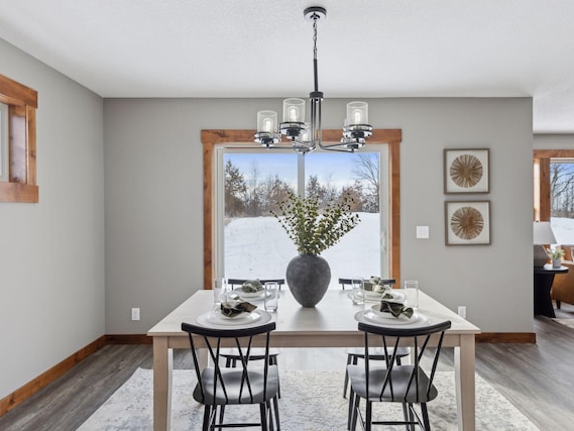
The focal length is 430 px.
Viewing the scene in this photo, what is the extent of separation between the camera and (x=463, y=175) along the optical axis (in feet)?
13.7

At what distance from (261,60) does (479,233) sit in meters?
2.65

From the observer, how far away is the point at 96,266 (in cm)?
411

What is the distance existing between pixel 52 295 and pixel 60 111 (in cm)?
146

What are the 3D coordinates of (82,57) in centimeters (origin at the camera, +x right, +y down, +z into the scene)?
(-148, -115, 317)

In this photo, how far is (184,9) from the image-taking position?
95.3 inches

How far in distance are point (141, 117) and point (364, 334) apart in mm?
3186

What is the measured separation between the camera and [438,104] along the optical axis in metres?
4.20

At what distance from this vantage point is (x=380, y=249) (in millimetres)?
4472

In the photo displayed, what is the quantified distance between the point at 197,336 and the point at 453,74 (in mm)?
2863

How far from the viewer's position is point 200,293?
3044 mm

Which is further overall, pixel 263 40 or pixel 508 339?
pixel 508 339

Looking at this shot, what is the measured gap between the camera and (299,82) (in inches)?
147

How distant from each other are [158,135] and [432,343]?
10.5 ft

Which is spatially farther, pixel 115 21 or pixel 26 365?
pixel 26 365

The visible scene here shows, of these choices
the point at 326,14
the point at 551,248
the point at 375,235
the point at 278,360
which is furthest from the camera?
the point at 551,248

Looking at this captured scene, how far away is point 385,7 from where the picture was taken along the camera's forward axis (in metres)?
2.36

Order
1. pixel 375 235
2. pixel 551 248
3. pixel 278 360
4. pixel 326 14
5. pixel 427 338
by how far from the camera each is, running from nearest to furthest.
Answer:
pixel 427 338
pixel 326 14
pixel 278 360
pixel 375 235
pixel 551 248

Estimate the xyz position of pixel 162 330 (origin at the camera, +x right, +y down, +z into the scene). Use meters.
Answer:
(-0.60, 0.56, 2.12)

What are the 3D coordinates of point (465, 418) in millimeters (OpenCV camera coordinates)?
(883, 1002, 2123)

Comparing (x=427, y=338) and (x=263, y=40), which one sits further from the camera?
(x=263, y=40)

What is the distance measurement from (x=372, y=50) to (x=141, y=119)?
2.36 metres

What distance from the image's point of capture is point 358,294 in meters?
2.65
